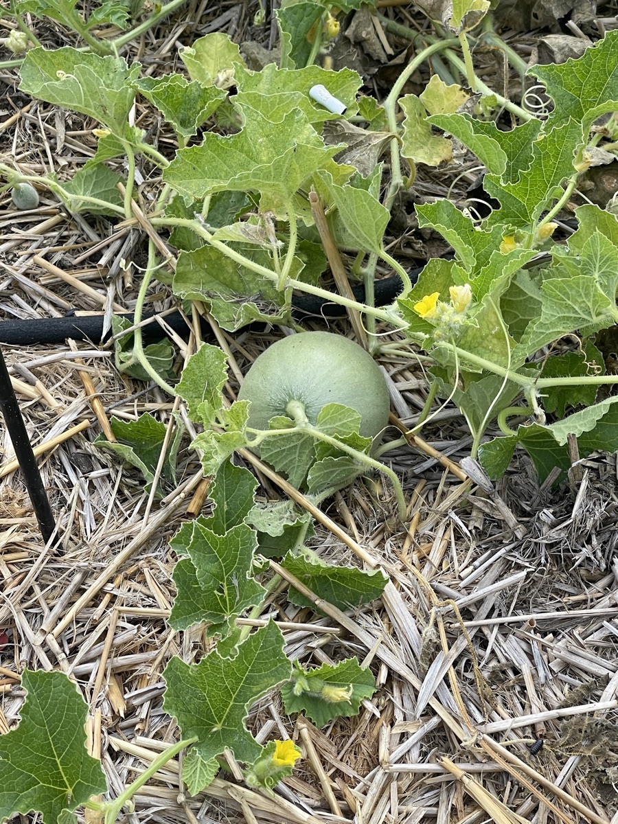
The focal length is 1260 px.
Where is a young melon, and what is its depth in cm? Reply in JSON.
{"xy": [316, 380], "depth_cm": 113.7}
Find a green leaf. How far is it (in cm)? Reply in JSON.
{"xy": [252, 157], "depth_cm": 106.8}
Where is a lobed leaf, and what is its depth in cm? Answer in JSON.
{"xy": [226, 693], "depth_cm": 97.6}
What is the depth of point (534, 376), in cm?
111.0
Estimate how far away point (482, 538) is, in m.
1.138
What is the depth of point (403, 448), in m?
1.217
